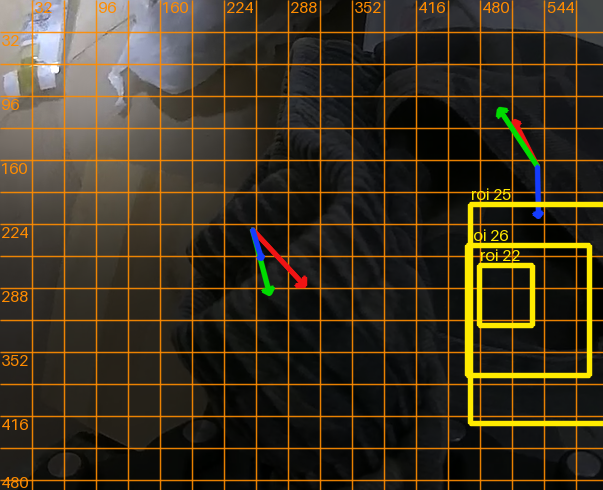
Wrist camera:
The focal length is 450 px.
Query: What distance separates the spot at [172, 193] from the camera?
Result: 0.547m.
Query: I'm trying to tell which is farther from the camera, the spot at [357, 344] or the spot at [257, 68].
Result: The spot at [257, 68].
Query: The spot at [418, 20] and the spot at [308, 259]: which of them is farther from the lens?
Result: The spot at [418, 20].
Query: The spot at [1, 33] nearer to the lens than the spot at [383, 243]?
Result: Nope.
